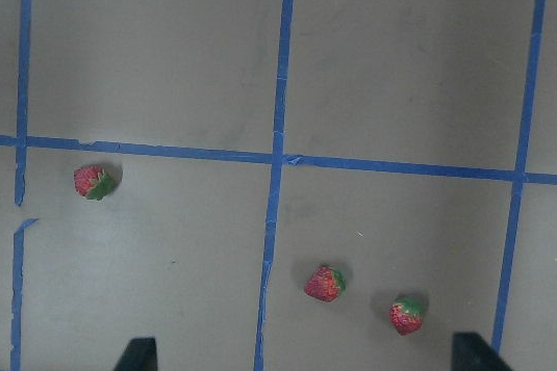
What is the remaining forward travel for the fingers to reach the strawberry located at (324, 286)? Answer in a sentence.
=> Measured along the approach axis, the fingertips are short of the strawberry located at (324, 286) by 28.3 cm.
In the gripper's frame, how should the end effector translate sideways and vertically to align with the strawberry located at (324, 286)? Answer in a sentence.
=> The sideways and vertical offset from the gripper's axis to the strawberry located at (324, 286) is 4.0 cm right and 7.7 cm down.
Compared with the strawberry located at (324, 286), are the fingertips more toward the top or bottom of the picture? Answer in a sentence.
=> The fingertips are nearer the bottom of the picture than the strawberry located at (324, 286).
